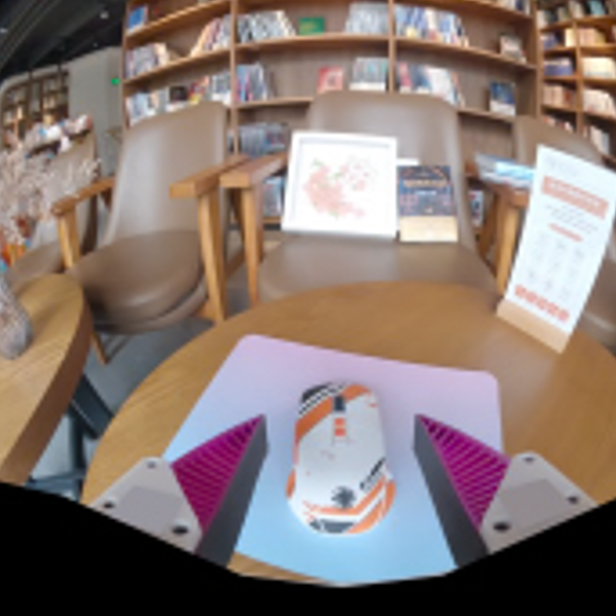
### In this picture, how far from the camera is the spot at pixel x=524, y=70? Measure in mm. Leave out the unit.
1088

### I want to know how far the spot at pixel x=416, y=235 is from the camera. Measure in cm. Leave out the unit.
74

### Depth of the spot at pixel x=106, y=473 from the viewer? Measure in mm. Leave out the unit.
196

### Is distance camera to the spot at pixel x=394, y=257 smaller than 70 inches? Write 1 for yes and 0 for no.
1

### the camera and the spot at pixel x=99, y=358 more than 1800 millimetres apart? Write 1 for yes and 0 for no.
0

